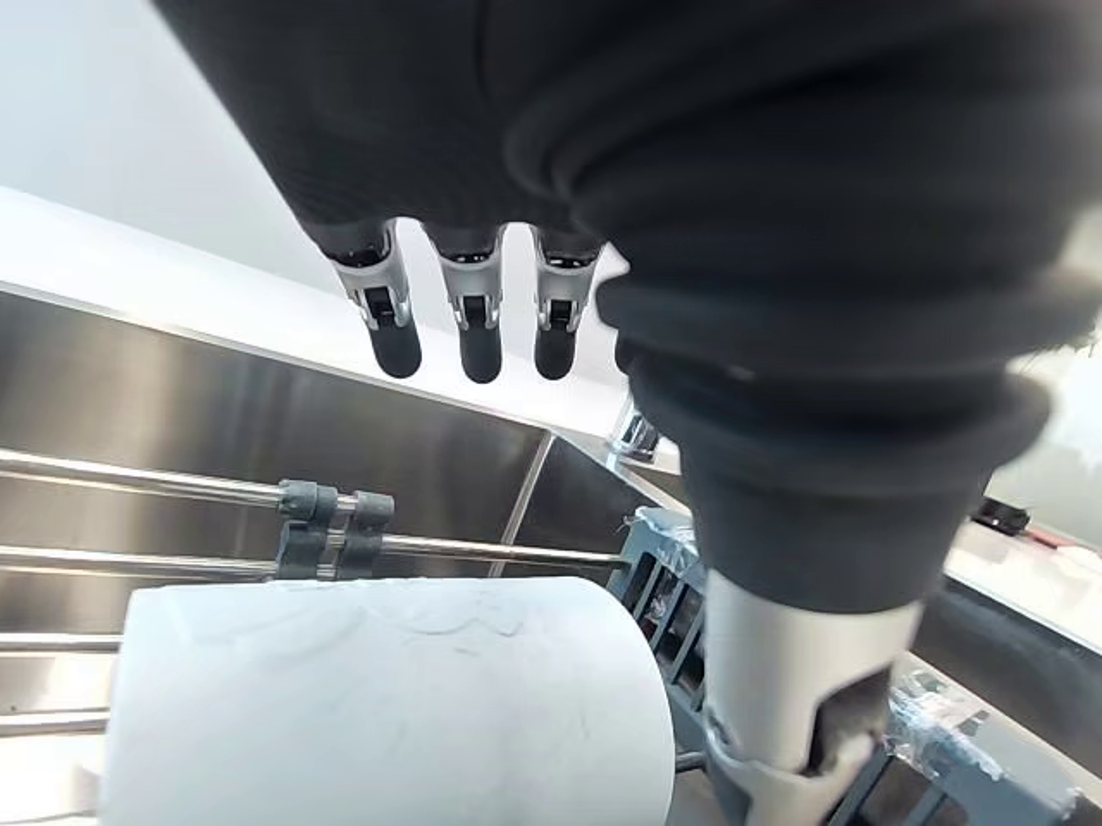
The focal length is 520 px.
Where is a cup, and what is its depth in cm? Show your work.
Pixel: (388, 697)
Edges: (112, 702), (667, 702)
Apparent size = 667 - 112 = 555 px
Actual size ≈ 10.9 cm
Distance from the camera = focal length × actual size / apparent size = 520 × 10.9 / 555 = 10.2 cm
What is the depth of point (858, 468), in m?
0.061
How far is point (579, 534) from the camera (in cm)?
42.2
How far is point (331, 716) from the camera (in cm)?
9.6
